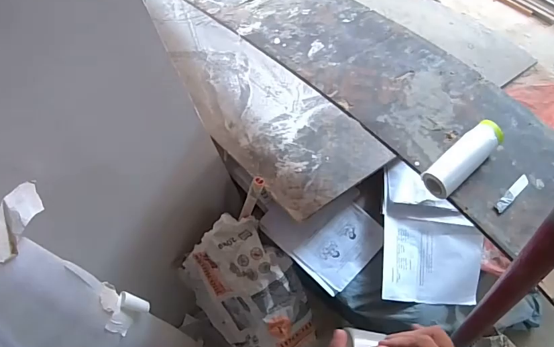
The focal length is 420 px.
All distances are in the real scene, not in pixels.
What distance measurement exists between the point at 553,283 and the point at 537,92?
0.957m

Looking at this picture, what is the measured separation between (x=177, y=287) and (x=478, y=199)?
36.64 inches

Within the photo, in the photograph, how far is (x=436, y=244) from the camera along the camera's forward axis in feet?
3.276

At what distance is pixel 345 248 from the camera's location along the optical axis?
3.410ft

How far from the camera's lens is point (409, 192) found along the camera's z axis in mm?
1023

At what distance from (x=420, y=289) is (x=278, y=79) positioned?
0.755m

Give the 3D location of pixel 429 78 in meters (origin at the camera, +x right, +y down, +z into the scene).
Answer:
(0.315, -0.208, 0.816)

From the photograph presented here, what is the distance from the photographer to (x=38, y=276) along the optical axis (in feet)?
2.312

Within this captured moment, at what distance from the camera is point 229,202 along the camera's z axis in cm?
119.7

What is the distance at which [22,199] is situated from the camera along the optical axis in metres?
0.676

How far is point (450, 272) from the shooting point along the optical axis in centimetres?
96.4

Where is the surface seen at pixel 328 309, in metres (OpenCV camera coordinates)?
(0.152, 0.400, 1.170)

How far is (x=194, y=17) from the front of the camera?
1513 mm

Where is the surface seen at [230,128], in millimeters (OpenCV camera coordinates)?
(-130, -126, 1144)

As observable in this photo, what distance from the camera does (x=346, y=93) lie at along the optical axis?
2.709 feet
